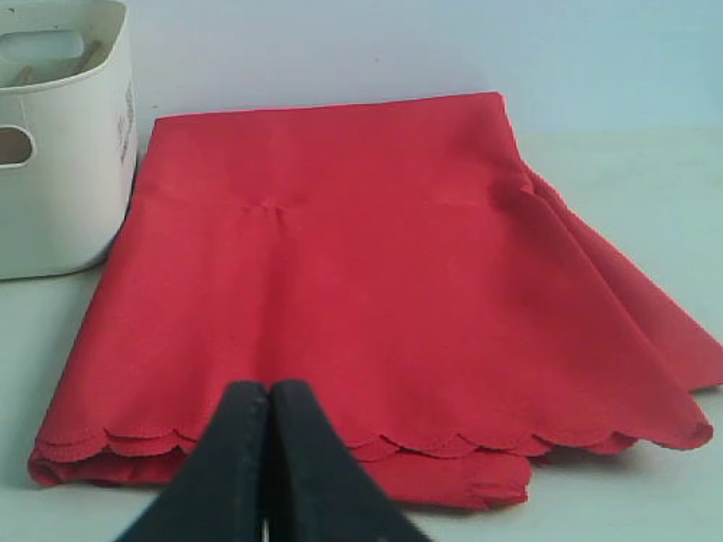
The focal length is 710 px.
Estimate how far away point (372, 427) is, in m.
0.357
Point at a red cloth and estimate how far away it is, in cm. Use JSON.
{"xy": [373, 252], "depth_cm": 49.7}
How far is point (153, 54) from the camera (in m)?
0.655
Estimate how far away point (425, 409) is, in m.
0.367
